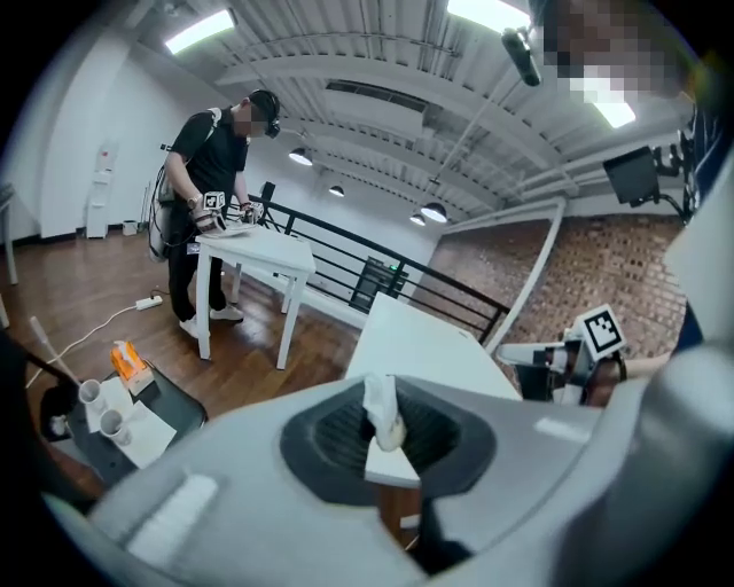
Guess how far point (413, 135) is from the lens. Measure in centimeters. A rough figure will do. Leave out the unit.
191

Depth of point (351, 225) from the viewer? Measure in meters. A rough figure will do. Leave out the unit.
5.71

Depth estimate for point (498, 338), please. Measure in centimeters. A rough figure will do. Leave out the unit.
173

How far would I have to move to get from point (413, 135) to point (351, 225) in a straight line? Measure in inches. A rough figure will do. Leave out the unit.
158

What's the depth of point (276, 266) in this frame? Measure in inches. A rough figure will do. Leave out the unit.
29

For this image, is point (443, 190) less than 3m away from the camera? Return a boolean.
false

